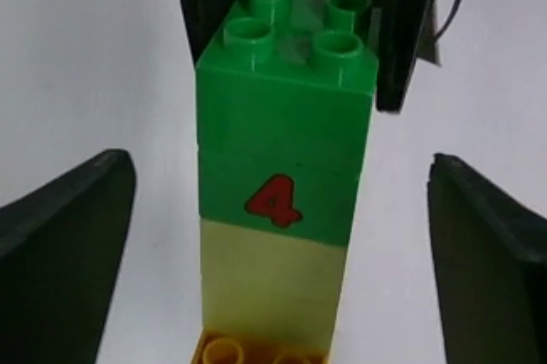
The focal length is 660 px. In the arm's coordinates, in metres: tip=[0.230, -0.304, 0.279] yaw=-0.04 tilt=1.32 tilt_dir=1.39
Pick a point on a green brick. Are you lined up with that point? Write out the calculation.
Green brick: at (279, 140)
Spot straight below the gripper: (269, 170)
Error right in the image ≈ -0.010 m
Error up in the image ≈ -0.002 m
Image right, in the arm's axes = (cos(yaw), sin(yaw)) = (cos(-0.04), sin(-0.04)) = (0.999, -0.040)
Image up, in the arm's axes = (-sin(yaw), cos(yaw)) = (0.040, 0.999)
Move = error right × image right + error up × image up = -0.010 × (0.999, -0.040) + (-0.002) × (0.040, 0.999) = (-0.010, -0.002) m
Target = tip + move = (0.230, -0.304) + (-0.010, -0.002) = (0.220, -0.306) m
Distance to move = √((-0.010)² + (-0.002)²) = 0.010 m
Lined up (within 0.02 m)? 0.010 < 0.02, so yes
